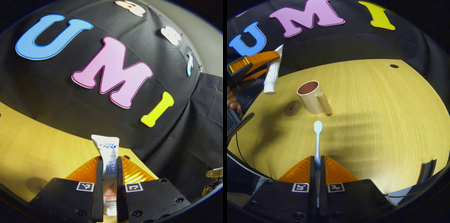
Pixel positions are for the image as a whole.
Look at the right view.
Query: Which is the closer of the two, the spot at pixel x=299, y=183 or the beige cup at pixel x=311, y=96?
Result: The spot at pixel x=299, y=183.
Query: The round brown coaster at pixel x=292, y=107 is how far from the camera?
Result: 39.3cm.
Query: How far is it from the beige cup at pixel x=311, y=96 over to the round brown coaster at pixel x=292, y=107?
Result: 16.6cm.
